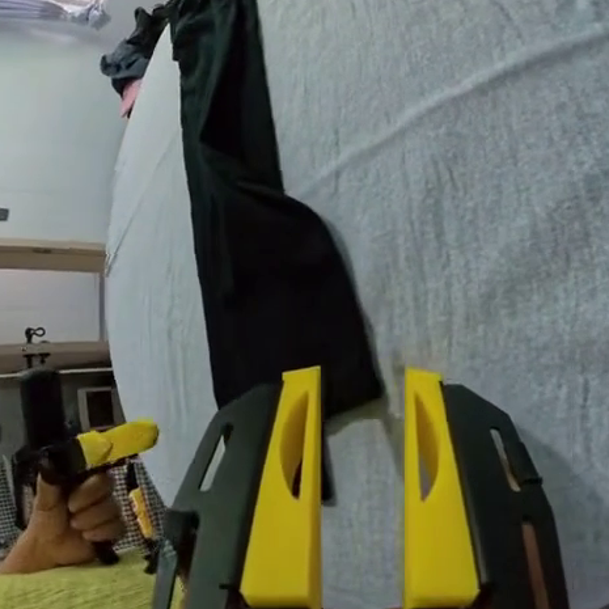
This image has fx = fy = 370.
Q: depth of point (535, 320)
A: approximately 17 centimeters
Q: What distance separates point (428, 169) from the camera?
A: approximately 24 centimeters
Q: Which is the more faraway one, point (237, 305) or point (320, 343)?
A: point (237, 305)
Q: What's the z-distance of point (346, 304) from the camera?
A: approximately 28 centimeters
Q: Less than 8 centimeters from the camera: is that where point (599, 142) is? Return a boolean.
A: false
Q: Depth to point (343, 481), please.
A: approximately 27 centimeters
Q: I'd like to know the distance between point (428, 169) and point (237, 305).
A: approximately 25 centimeters
